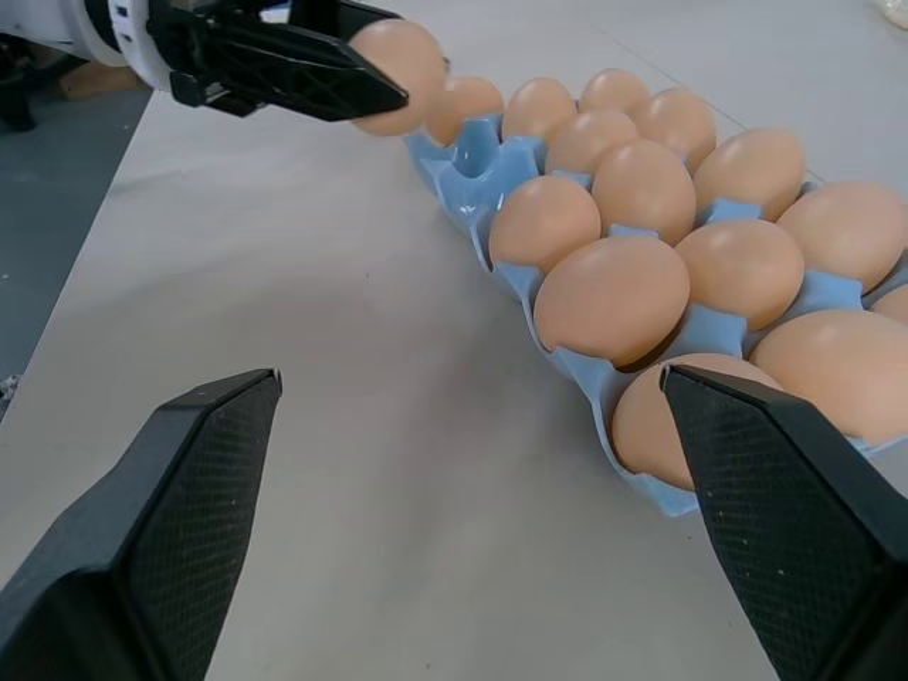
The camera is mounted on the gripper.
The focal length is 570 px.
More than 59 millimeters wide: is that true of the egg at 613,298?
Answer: no
